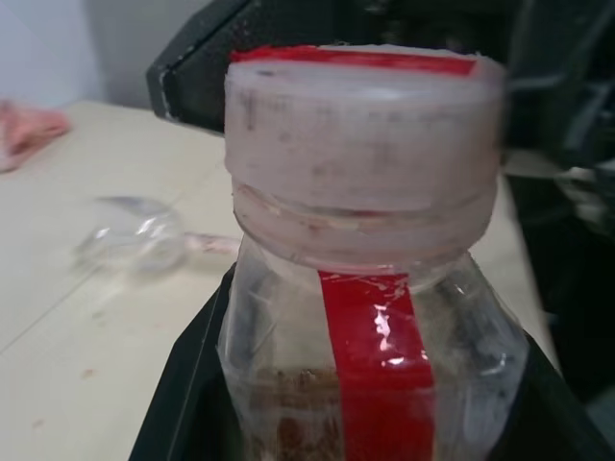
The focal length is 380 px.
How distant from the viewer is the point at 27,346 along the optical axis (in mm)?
264

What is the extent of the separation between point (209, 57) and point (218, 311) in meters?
0.045

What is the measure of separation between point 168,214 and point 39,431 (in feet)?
0.574

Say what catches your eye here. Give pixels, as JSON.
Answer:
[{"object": "wine glass", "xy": [135, 236]}]

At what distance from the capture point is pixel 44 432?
0.217 metres

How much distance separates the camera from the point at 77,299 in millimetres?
300

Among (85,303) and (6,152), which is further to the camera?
(6,152)

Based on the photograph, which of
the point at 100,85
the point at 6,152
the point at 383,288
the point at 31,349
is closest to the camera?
the point at 383,288

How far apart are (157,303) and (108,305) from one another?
37 mm

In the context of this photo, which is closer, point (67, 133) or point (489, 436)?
point (489, 436)

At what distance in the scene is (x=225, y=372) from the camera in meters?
0.061

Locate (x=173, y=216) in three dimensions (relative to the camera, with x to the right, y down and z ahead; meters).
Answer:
(-0.116, -0.014, 0.327)

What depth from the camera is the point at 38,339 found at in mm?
269

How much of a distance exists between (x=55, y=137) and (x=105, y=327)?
0.412 meters

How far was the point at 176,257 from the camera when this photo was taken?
33.0cm

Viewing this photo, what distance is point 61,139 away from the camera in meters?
0.552

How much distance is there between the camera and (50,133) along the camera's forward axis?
0.543m

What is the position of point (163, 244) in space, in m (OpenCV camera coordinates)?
(-0.122, 0.010, 0.321)
